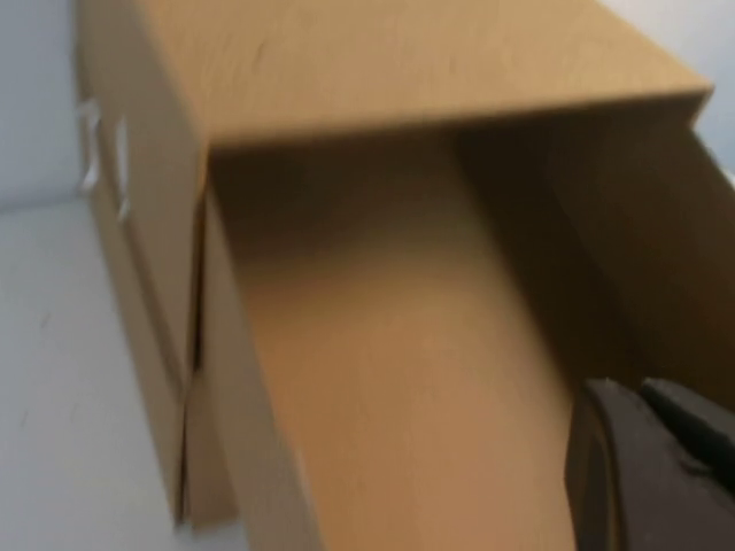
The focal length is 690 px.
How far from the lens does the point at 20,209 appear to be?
52.2 cm

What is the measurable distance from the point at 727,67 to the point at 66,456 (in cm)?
56.6

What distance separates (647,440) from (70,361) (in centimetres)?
41.9

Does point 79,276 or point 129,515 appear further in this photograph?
point 79,276

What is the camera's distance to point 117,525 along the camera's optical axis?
1.258 feet

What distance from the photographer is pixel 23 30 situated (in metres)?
0.414

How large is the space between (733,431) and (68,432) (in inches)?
15.50

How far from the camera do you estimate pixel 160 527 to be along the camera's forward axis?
386 mm

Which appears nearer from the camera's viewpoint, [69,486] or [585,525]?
[585,525]

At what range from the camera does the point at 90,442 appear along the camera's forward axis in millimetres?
413

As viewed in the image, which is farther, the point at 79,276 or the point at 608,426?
the point at 79,276

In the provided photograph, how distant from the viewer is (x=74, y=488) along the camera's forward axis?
393mm

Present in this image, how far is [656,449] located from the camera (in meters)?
0.091

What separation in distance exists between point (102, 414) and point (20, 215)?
190mm

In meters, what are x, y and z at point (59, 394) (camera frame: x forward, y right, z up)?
(0.430, -0.184, -0.068)

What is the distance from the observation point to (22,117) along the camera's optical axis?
1.500ft

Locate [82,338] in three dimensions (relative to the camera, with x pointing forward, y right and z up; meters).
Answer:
(0.460, -0.182, -0.036)

